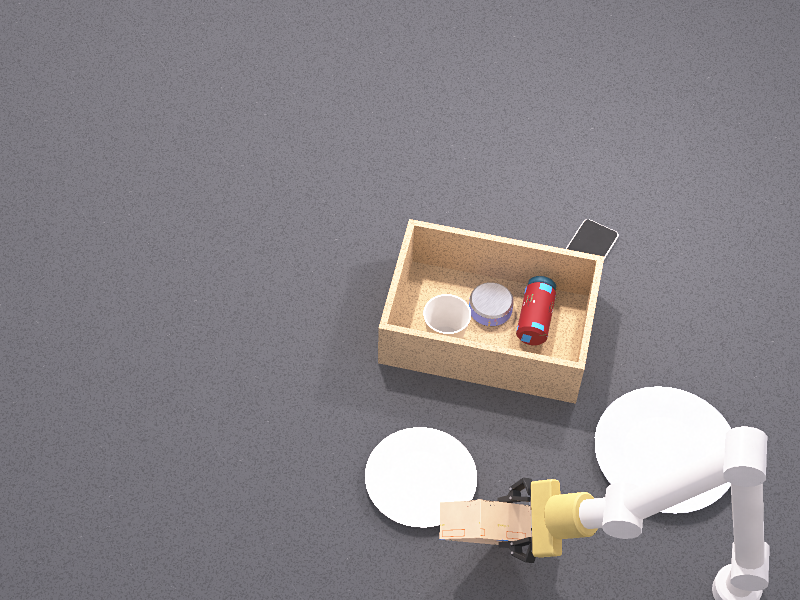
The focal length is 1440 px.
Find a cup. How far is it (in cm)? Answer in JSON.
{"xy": [447, 316], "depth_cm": 275.1}
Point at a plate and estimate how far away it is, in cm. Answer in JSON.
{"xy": [419, 475], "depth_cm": 258.9}
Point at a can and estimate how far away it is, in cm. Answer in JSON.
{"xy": [491, 304], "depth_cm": 276.5}
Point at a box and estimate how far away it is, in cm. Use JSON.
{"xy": [484, 521], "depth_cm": 234.7}
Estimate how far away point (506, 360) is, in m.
2.622
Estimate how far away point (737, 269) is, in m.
2.875
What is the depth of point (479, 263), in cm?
281.9
